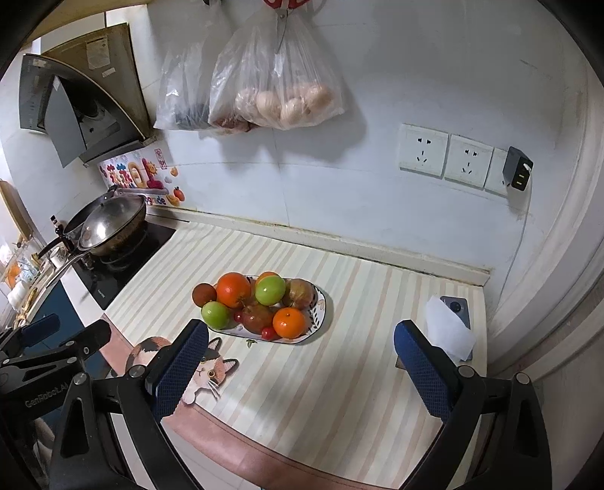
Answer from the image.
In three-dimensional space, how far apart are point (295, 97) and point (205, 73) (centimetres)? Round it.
17 centimetres

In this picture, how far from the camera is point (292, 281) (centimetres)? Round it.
46 centimetres

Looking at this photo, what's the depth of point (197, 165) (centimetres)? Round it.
60 centimetres

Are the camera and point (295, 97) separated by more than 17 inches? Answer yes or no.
No

